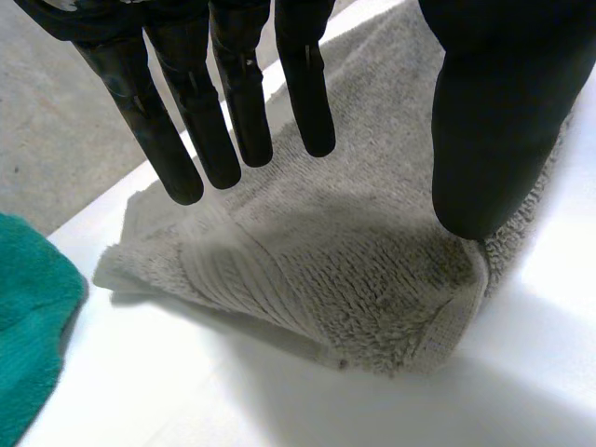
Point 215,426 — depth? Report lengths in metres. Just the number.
0.139

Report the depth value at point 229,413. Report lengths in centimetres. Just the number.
14.2

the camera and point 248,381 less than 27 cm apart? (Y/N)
Y

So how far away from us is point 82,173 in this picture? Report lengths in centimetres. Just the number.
58.5

